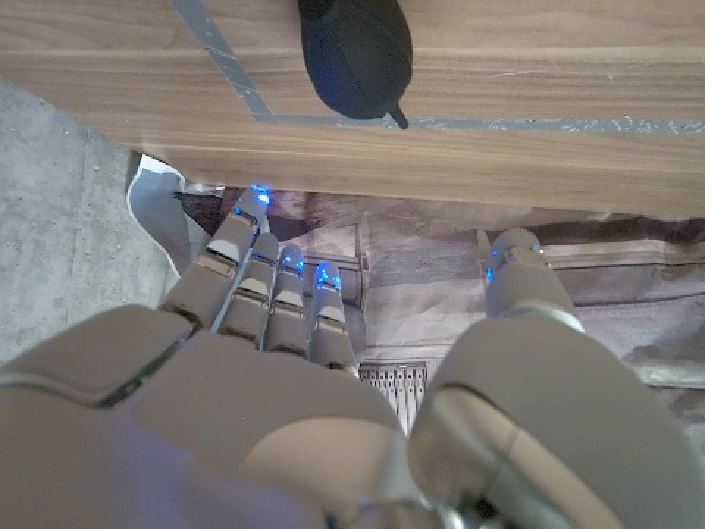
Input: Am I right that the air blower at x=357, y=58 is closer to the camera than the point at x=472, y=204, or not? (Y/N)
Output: Y
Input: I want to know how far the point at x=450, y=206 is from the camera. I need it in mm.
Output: About 540 mm.
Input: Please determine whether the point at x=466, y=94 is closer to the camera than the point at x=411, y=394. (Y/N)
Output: Y
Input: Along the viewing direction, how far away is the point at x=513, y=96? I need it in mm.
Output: Approximately 250 mm.
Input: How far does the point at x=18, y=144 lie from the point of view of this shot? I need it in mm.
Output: Roughly 296 mm.
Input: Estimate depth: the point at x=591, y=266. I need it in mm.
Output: That's 497 mm.
